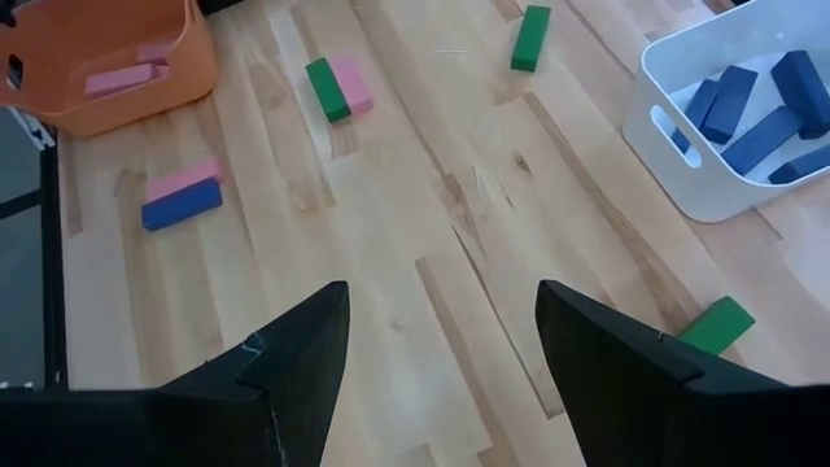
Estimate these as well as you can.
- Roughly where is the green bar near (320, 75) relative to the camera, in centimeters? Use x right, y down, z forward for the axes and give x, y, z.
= [-9.6, -16.2, 44.1]
